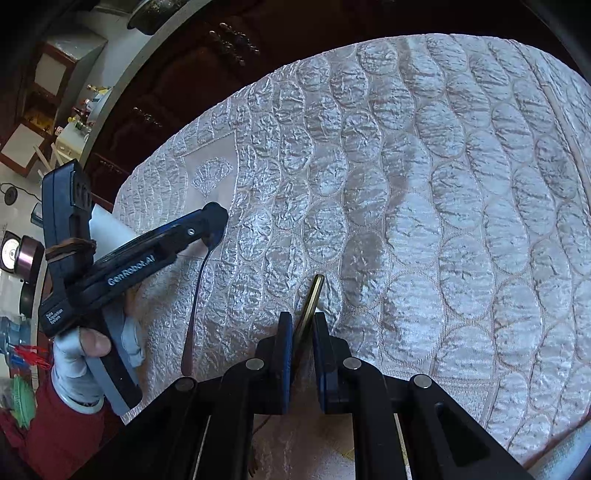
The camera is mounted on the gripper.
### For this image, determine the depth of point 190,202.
around 9.4 inches

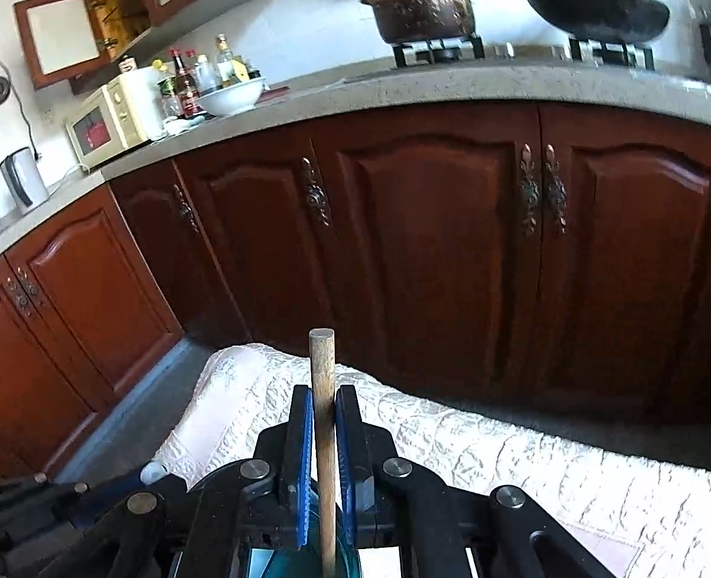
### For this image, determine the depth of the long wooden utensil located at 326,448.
around 4.6 inches

